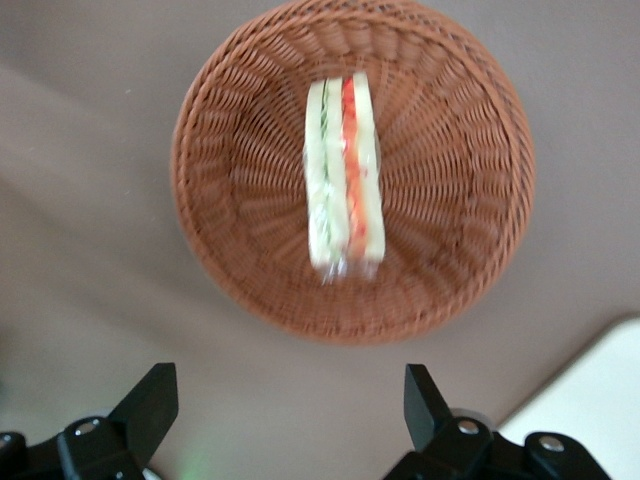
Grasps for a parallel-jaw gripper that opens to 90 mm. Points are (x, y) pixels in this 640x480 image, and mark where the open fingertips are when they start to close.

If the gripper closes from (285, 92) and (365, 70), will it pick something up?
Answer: No

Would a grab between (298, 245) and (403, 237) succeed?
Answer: Yes

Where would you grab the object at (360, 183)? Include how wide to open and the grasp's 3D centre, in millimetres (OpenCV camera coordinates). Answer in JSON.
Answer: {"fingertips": [[286, 220], [405, 198]], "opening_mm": 86, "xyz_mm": [15, -25, 273]}

